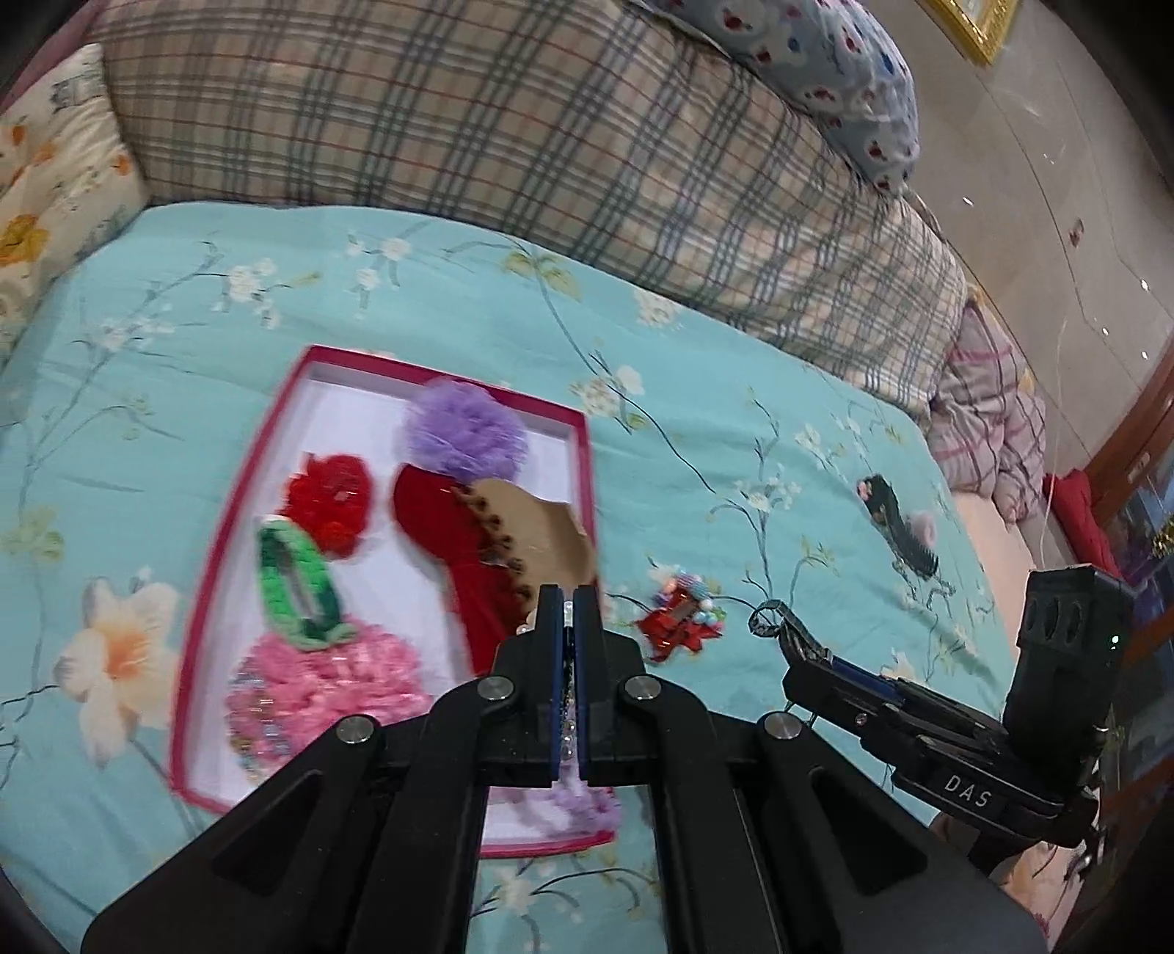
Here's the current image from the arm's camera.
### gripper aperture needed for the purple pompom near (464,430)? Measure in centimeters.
About 8.2 centimeters.

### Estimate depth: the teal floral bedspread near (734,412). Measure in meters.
About 0.433 meters.

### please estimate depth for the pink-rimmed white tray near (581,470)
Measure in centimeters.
About 31.4 centimeters.

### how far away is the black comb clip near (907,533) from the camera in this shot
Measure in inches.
About 17.0 inches.

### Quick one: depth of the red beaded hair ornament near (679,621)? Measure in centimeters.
About 29.1 centimeters.

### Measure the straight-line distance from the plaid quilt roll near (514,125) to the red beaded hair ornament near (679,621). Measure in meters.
About 0.437 meters.

